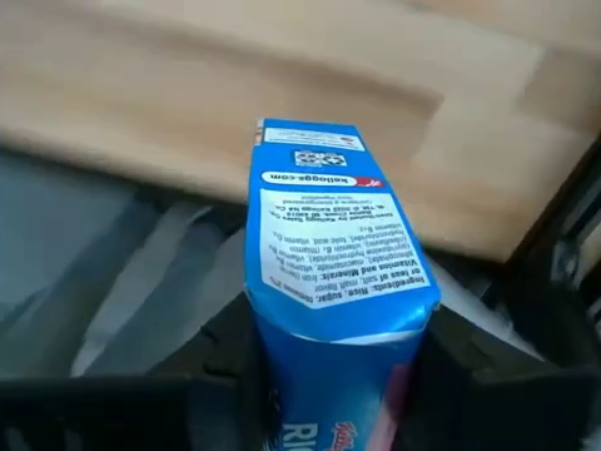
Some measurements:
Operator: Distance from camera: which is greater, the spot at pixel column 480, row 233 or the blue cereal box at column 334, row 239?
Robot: The spot at pixel column 480, row 233.
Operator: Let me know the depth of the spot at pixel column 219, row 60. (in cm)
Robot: 21.8cm.
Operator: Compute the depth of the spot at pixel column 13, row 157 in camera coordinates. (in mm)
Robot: 267mm.
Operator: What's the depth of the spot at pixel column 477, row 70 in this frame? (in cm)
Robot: 20.8cm.
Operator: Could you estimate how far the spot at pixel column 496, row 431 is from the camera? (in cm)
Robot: 5.1cm.
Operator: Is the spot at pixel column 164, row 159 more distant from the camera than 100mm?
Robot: Yes.
